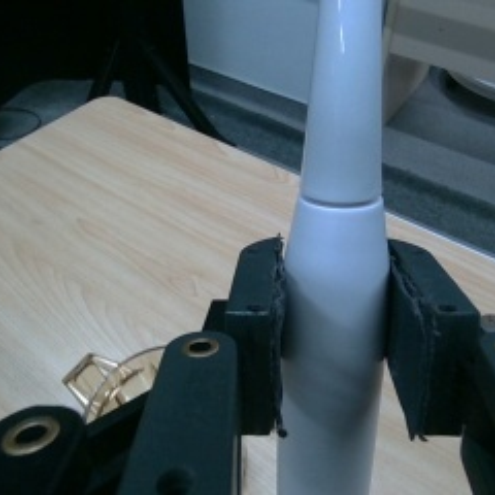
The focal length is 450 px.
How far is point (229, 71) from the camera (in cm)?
165.5
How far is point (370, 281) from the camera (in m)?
0.089
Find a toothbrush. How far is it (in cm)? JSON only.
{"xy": [335, 279], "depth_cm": 8.7}
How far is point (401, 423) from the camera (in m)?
0.315
